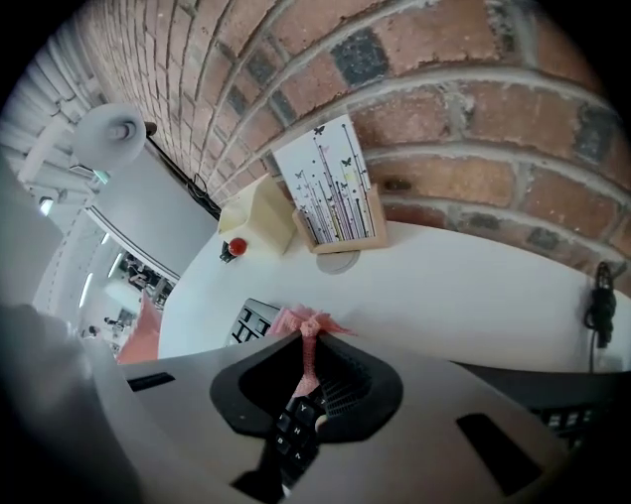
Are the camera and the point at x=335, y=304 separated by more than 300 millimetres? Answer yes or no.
no
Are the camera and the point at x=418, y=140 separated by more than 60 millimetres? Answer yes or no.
yes
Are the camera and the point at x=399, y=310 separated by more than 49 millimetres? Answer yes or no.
yes
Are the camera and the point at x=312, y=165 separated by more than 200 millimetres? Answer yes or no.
no
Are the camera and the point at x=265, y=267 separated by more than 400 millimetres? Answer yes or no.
no
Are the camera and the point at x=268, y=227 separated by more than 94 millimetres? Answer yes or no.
yes
